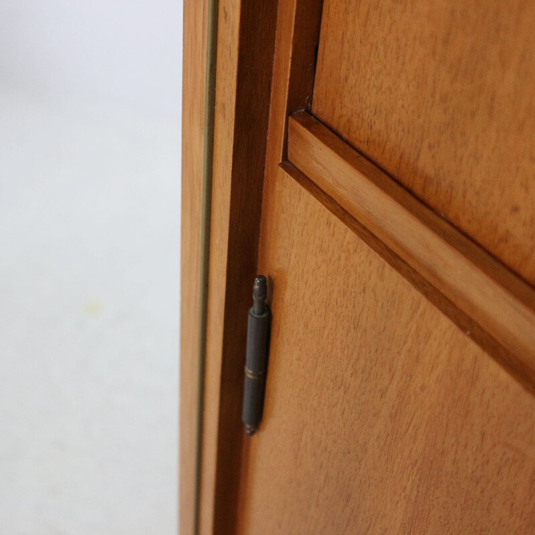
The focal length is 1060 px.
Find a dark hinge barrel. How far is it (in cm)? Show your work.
Pixel: (256, 356)
Opposite edges: (249, 435), (261, 275)
Apparent span = sqrt((261 - 249)**2 + (435 - 275)**2) = 160 px
Physical span ~ 7.2 cm
Depth = focal length * physical span / apparent span = 1060 * 7.2 / 160 = 47.7 cm
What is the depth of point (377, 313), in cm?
39.3
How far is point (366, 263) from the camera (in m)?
0.390
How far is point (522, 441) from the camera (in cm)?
34.8
